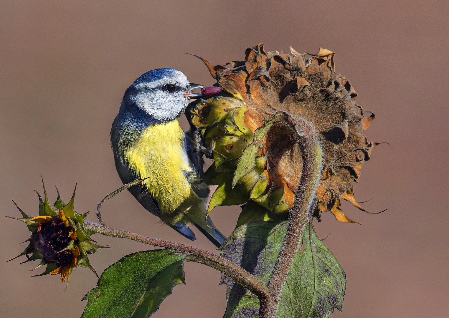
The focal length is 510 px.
Operator: will need to grip the small sunflower bud at pixel (x=58, y=238), how wide is it
Robot: In reality, the small sunflower bud at pixel (x=58, y=238) is 46 millimetres wide.
Operator: Which sits in front relative to the camera, the dried sunflower head at pixel (x=275, y=138) or the small sunflower bud at pixel (x=58, y=238)?
Robot: The dried sunflower head at pixel (x=275, y=138) and the small sunflower bud at pixel (x=58, y=238) differ in depth, and the closer of them is the small sunflower bud.
Operator: What is the length of the plant stalk at pixel (x=192, y=257) at its widest or tallest, whichever is longer?
Robot: The estimated length of the plant stalk at pixel (x=192, y=257) is 99 millimetres.
Operator: From this photo, how wide is the plant stalk at pixel (x=192, y=257)?
Robot: To grasp the plant stalk at pixel (x=192, y=257), the gripper must open about 7 millimetres.
Operator: Tell me how far into the scene the plant stalk at pixel (x=192, y=257) sits, measured from the camera.
Robot: The plant stalk at pixel (x=192, y=257) is at a depth of 264 millimetres.
Operator: The dried sunflower head at pixel (x=275, y=138): how wide?
Robot: The dried sunflower head at pixel (x=275, y=138) is roughly 110 millimetres across.
